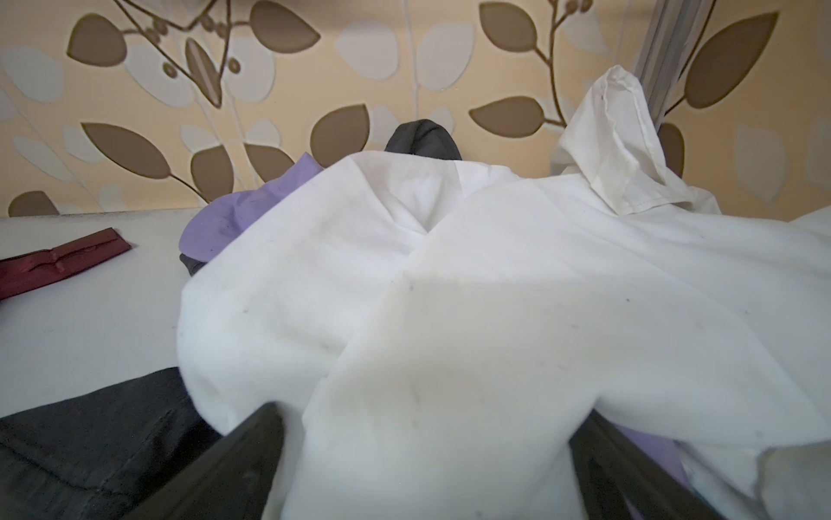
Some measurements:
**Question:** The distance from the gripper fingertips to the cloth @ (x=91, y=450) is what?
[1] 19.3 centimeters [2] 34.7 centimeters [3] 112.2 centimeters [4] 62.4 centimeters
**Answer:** 1

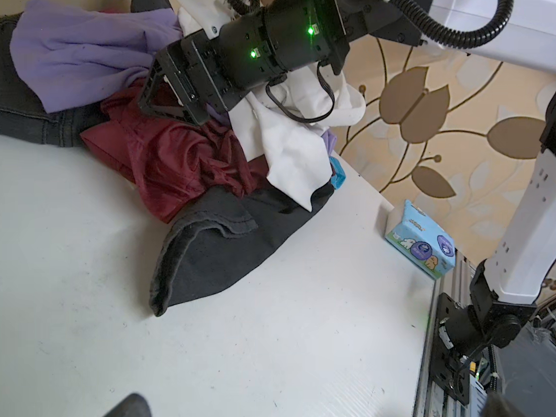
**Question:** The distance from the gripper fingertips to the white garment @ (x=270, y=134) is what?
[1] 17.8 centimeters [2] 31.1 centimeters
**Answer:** 2

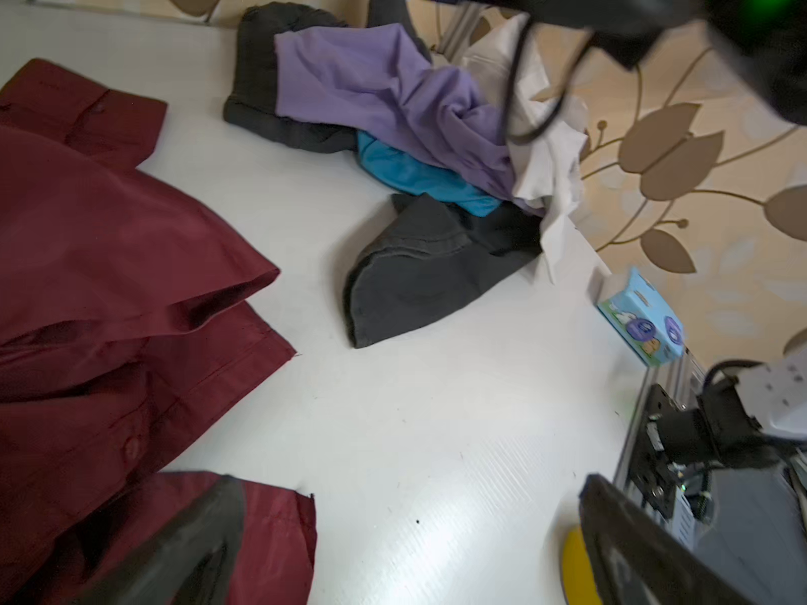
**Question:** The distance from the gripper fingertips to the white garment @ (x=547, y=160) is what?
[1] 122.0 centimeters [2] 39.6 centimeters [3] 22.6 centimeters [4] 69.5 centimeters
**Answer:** 2

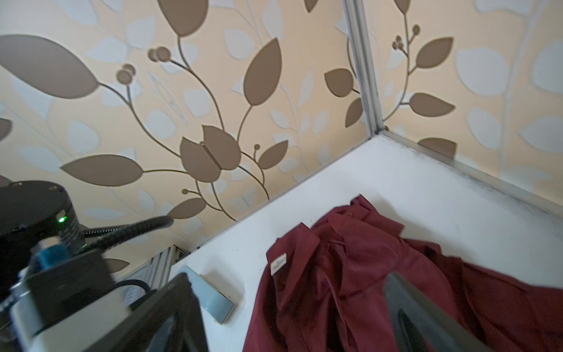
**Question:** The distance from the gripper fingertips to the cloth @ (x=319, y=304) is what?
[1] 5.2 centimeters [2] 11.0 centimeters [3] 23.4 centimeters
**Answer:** 3

